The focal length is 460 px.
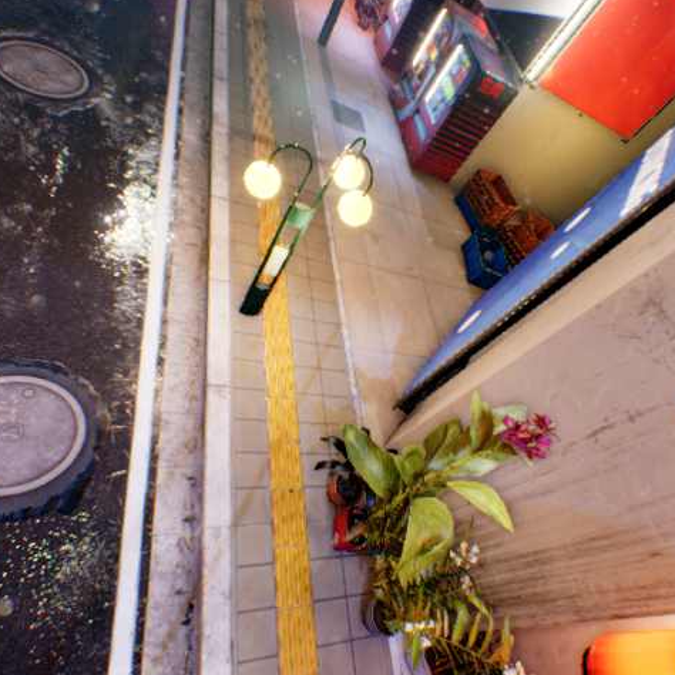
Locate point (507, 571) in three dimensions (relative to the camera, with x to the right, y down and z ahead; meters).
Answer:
(1.29, 1.77, 3.28)

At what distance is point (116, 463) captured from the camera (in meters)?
4.13

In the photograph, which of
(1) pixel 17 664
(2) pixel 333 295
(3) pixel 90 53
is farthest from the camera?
(3) pixel 90 53

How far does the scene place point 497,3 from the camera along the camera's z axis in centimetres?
830

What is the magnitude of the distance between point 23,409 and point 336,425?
288 cm

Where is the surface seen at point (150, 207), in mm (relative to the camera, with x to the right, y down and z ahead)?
(-2282, -1587, 5867)

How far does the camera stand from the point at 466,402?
3955 millimetres

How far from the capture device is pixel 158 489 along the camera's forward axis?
415cm

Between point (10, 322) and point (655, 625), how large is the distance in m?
5.59

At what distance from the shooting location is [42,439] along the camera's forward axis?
4.00 m

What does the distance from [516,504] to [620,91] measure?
7.96 metres

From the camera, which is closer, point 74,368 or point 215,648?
point 215,648

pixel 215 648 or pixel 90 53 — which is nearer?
pixel 215 648

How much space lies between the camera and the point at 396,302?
21.8ft

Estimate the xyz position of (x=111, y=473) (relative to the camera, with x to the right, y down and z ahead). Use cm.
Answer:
(-196, 120, 408)

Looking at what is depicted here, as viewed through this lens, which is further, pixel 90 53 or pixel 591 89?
pixel 591 89

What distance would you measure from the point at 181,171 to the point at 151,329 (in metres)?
2.59

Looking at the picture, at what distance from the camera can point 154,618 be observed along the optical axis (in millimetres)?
3626

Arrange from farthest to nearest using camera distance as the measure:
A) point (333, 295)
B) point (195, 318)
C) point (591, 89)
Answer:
point (591, 89)
point (333, 295)
point (195, 318)

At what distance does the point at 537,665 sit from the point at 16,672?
12.1 feet

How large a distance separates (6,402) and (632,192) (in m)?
5.53

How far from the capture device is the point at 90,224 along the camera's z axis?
536 cm

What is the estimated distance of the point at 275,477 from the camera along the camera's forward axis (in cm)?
444
